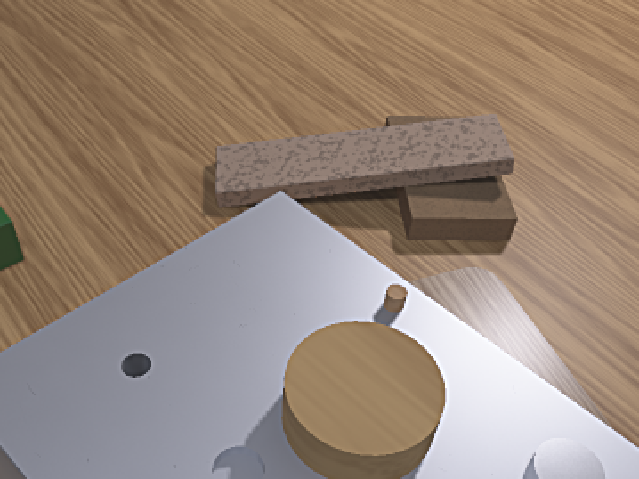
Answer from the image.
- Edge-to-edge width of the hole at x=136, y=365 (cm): 1
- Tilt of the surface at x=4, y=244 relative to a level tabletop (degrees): 90
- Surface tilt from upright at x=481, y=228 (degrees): 1
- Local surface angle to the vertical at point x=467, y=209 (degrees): 89
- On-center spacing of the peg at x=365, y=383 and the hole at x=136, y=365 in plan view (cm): 8
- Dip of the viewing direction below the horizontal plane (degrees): 43
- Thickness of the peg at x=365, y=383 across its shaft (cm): 5
